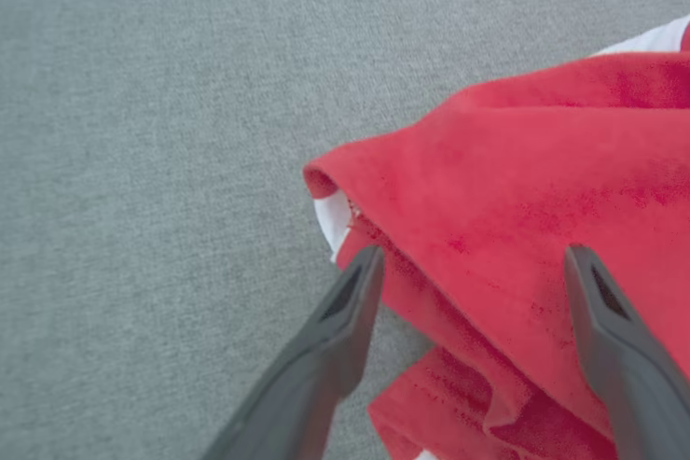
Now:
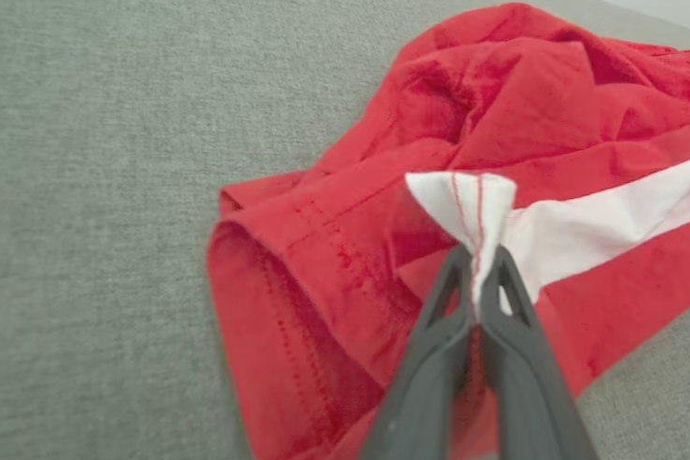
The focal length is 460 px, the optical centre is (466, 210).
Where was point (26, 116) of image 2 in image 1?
[247, 352]
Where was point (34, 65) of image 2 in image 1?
[233, 281]
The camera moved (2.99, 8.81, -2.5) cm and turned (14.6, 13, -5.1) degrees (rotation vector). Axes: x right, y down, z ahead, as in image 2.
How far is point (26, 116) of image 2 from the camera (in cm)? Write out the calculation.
Same point in image 1: (247, 352)
Lens distortion: too large to triangulate
Estimated depth ≈ 12.2 cm
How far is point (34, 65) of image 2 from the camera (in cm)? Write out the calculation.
Same point in image 1: (233, 281)
Lens distortion: too large to triangulate
Estimated depth ≈ 13.2 cm
